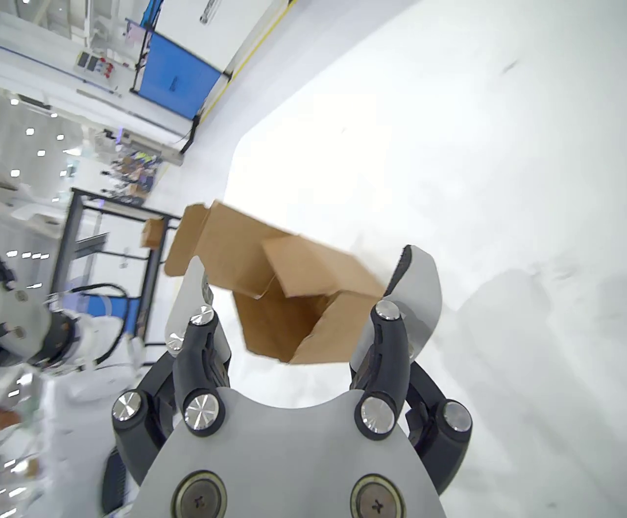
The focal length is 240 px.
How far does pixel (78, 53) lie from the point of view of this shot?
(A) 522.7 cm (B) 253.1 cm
B
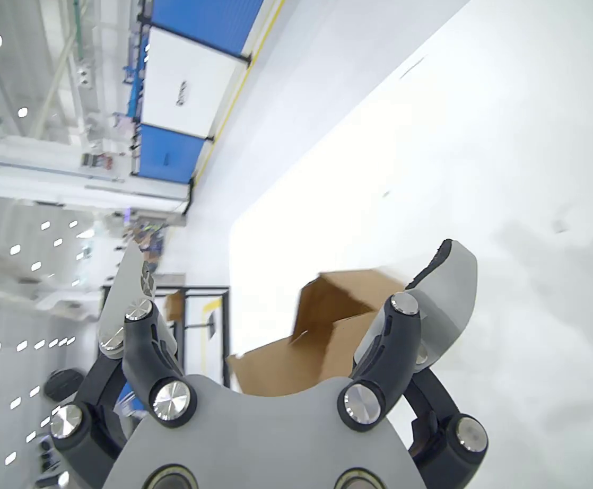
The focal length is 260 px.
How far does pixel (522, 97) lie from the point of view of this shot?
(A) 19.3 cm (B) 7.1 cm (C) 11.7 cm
A
